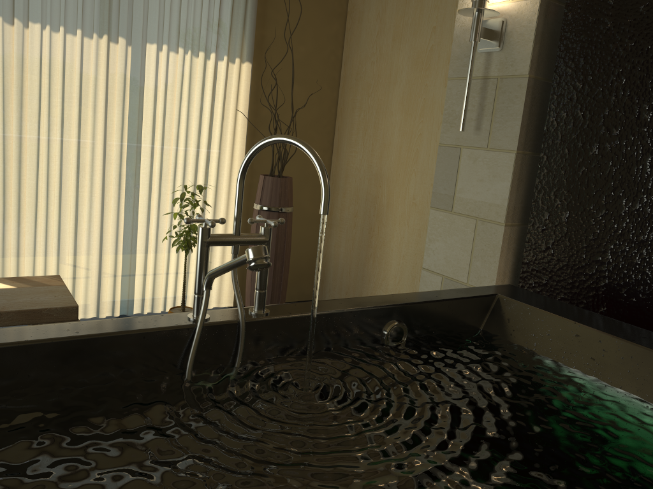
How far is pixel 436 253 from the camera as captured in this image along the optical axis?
108 inches

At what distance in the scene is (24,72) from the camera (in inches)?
114

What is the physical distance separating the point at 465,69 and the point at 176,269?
2105 mm

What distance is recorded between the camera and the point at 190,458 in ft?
3.25

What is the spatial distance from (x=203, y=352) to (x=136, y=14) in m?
2.47

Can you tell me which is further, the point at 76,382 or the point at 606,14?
the point at 606,14

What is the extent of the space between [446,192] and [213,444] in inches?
75.7

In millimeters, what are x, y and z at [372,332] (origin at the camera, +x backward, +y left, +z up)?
(-1631, -132, -278)

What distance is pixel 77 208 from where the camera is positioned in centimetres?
317

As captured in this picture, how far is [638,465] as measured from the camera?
1.12m

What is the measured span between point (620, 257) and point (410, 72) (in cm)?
180

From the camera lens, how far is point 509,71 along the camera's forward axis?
2.38m

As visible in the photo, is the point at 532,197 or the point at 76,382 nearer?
the point at 76,382

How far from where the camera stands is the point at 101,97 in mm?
3133

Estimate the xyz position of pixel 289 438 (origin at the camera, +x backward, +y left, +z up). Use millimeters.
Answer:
(-1081, 70, -388)

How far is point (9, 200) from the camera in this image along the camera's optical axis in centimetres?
298

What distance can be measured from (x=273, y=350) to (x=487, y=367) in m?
0.59

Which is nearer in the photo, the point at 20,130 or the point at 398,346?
the point at 398,346

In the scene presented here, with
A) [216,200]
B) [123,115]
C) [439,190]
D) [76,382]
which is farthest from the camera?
[216,200]

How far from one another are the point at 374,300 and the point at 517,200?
1.07 m

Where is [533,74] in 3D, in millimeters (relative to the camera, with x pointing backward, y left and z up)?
(-2319, -849, 664)

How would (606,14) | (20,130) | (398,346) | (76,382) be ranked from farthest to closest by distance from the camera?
1. (20,130)
2. (606,14)
3. (398,346)
4. (76,382)

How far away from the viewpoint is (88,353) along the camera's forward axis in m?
1.20
